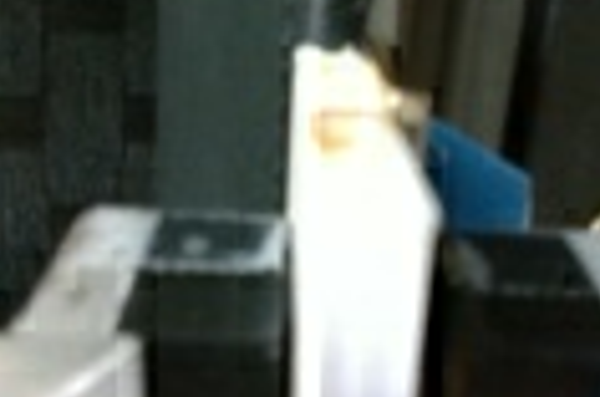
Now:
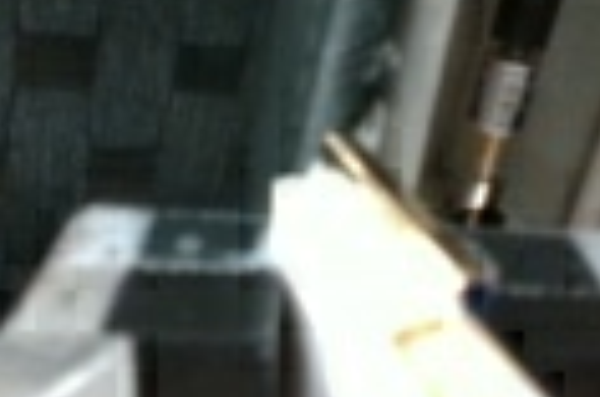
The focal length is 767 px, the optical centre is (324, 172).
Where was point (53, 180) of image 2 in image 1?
[17, 240]
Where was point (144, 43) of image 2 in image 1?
[90, 97]
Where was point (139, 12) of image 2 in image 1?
[81, 68]
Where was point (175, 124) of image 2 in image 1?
[132, 175]
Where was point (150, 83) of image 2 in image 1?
[101, 137]
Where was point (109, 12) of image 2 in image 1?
[51, 71]
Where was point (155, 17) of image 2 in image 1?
[97, 72]
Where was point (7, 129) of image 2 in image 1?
out of view
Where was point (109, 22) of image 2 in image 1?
[52, 80]
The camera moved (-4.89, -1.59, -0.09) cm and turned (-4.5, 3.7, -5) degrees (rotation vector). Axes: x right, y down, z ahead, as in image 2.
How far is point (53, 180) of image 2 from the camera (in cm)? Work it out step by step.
In image 1: (17, 240)
Lens distortion: small
With the camera's turn undone = (17, 240) rotated by (4.5, -3.7, 5) degrees = (-43, 151)
Shift in x = -43 - 53 = -96 px
Pixels from centre = -43 - 324 = -367 px
Depth = (focal length * move right - pixels from centre * move ahead) / shift = (767 * (-4.89) - (-367) * (-0.09)) / (-96) = (-3750.63 - 33.03) / (-96) = -3783.66 / (-96) = 39.4 cm
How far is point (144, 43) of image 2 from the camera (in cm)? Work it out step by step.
In image 1: (90, 97)
Lens distortion: small
With the camera's turn undone = (90, 97) rotated by (4.5, -3.7, 5) degrees = (42, 10)
Shift in x = 42 - 144 = -102 px
Pixels from centre = 42 - 324 = -282 px
Depth = (focal length * move right - pixels from centre * move ahead) / shift = (767 * (-4.89) - (-282) * (-0.09)) / (-102) = (-3750.63 - 25.38) / (-102) = -3776.01 / (-102) = 37.0 cm
